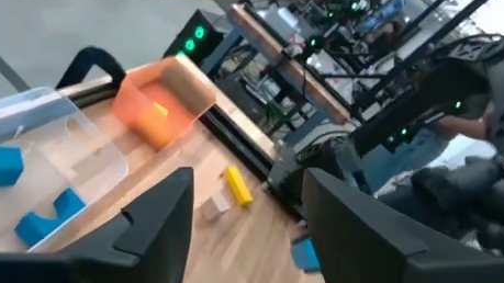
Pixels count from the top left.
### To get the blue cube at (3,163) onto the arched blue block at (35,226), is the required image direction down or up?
Down.

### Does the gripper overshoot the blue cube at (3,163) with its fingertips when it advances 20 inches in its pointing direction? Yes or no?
Yes.

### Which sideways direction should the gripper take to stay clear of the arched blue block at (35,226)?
Right.

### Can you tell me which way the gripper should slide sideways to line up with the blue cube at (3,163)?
Left.

